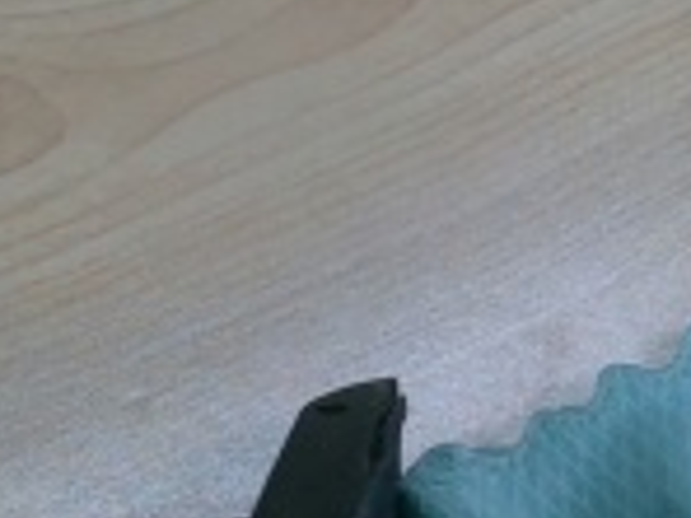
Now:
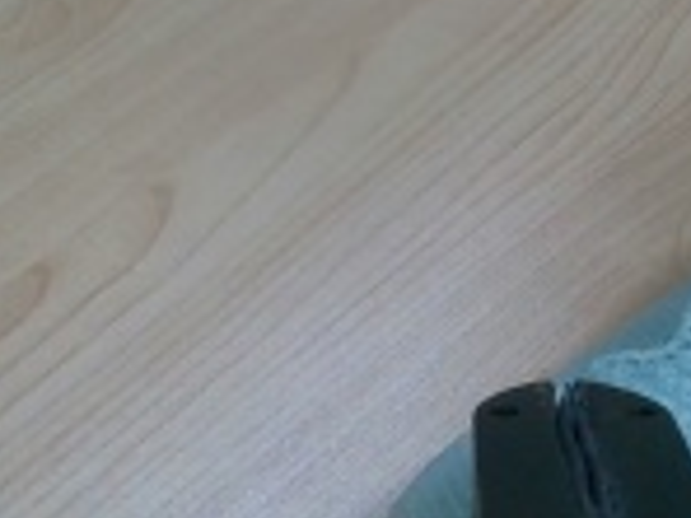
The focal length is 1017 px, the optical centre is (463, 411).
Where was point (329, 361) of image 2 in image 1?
out of view
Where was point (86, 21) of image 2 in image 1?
out of view
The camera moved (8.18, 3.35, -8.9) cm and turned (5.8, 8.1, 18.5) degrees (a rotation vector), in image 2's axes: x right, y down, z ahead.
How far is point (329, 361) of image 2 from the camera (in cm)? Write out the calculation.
Match in image 1: out of view, so can't triangulate
Depth ~ 21.0 cm
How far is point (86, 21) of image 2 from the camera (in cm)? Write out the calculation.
Match in image 1: out of view, so can't triangulate
Depth ~ 25.9 cm
